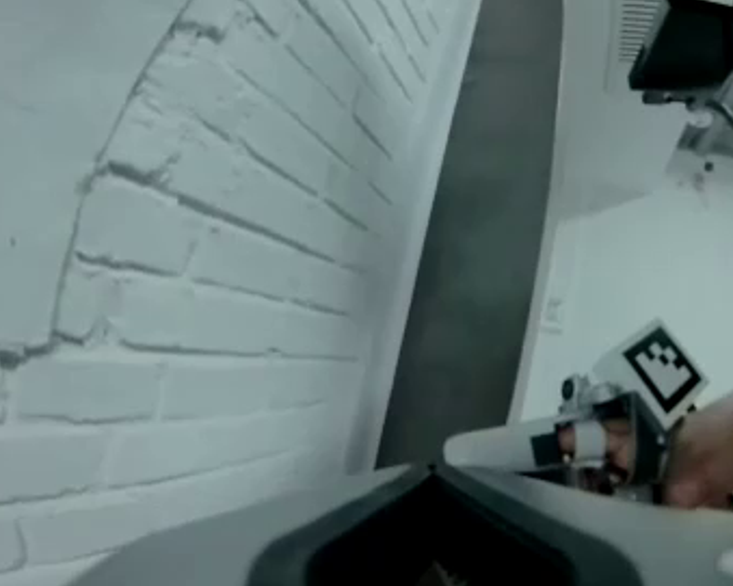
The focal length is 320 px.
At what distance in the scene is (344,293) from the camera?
17.10 inches

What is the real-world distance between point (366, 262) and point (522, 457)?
1.110 feet

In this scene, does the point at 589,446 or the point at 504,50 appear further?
the point at 504,50

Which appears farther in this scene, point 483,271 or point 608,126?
point 608,126

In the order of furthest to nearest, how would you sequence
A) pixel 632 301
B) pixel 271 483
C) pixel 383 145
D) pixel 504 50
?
pixel 632 301
pixel 504 50
pixel 383 145
pixel 271 483

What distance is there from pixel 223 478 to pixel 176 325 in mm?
173

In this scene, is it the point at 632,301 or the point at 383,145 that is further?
the point at 632,301

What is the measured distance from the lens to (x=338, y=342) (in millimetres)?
437

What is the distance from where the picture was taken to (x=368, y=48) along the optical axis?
15.34 inches

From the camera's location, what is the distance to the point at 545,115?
0.515m

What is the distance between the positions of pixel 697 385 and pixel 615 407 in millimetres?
65

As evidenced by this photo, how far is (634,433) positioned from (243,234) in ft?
1.125

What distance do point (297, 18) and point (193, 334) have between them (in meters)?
0.330

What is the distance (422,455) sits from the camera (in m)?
0.472

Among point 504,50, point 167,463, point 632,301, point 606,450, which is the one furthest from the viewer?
point 632,301

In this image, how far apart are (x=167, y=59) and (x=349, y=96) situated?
22.8cm

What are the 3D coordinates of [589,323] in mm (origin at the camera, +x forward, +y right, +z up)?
(2178, 1723, -224)

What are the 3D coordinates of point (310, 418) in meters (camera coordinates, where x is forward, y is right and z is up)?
(0.410, -0.076, -0.163)

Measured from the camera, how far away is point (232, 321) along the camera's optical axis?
30.0 centimetres

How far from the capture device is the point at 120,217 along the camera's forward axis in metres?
0.207

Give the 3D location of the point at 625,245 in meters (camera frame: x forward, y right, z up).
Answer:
(2.220, 2.149, 0.429)

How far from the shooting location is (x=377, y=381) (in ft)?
1.668

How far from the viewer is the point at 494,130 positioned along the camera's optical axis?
1.813ft
